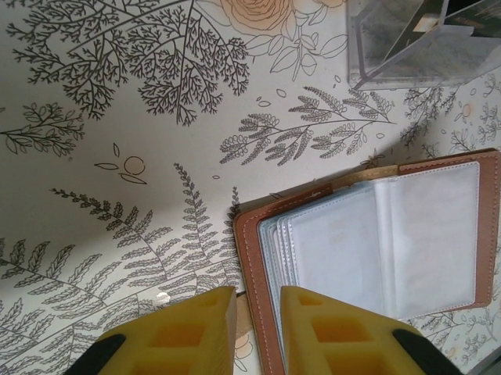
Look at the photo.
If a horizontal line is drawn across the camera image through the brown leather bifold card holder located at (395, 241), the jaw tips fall below it.
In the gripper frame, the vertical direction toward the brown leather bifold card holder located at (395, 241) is down.
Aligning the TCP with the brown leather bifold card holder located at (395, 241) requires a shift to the right.
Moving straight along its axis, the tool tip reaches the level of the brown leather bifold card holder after 7.5 cm.
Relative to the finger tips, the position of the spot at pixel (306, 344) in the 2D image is lower.
